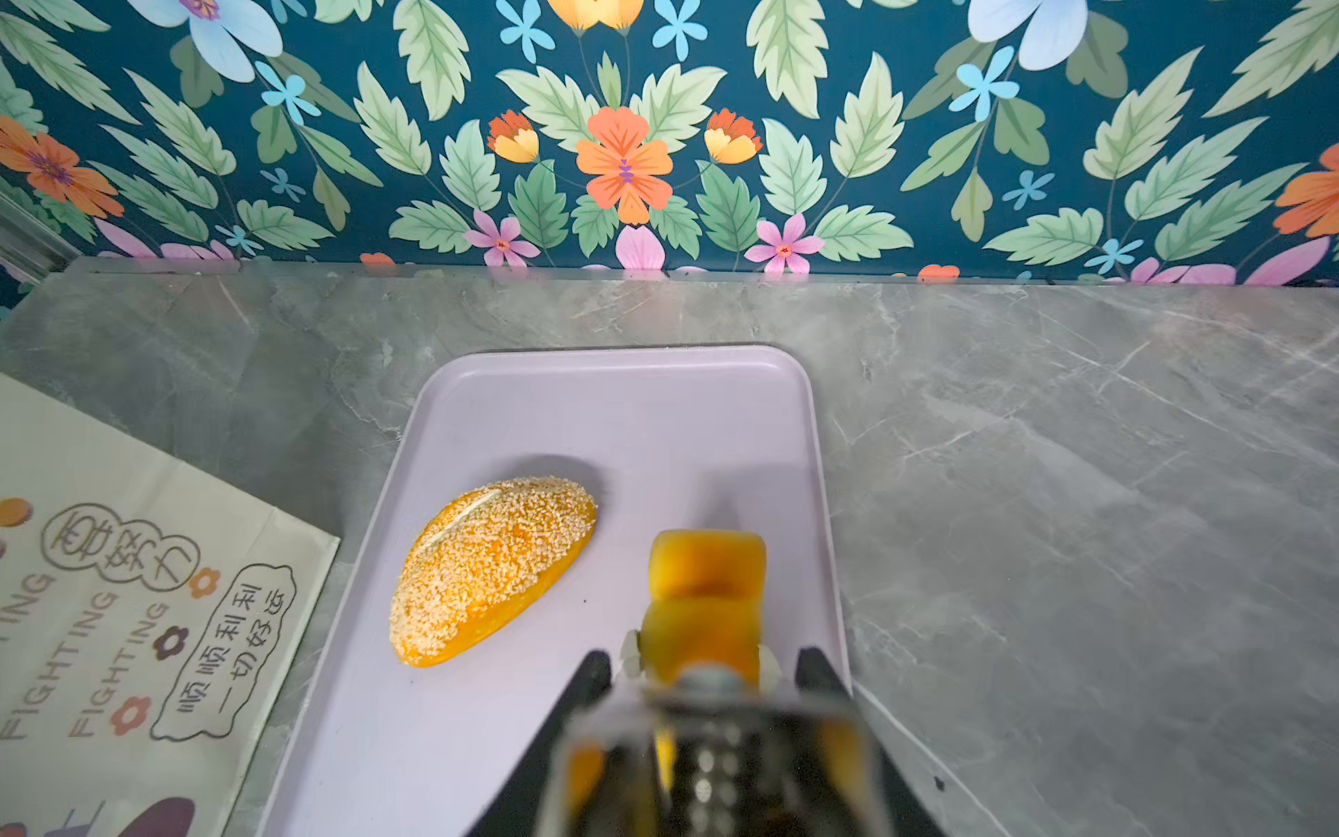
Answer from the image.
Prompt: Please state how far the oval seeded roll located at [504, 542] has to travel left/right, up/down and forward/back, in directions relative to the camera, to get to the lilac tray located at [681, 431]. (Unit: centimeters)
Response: Right by 8.2 cm, then up by 4.6 cm, then forward by 8.3 cm.

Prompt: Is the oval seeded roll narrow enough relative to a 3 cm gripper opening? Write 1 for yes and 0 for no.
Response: 0

